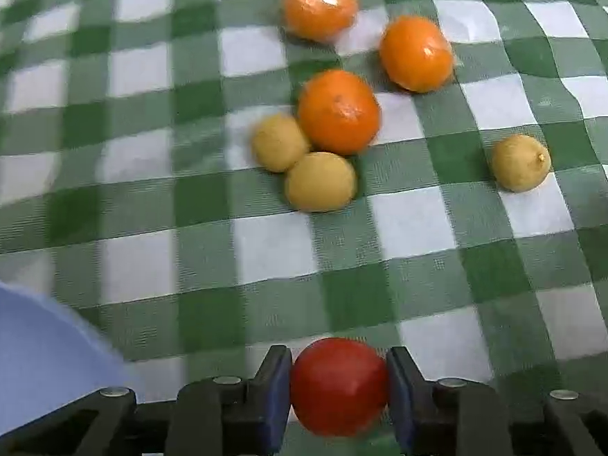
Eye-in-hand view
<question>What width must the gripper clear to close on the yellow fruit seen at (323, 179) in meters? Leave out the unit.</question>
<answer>0.03</answer>
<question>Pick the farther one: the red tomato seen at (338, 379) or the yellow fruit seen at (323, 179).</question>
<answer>yellow fruit</answer>
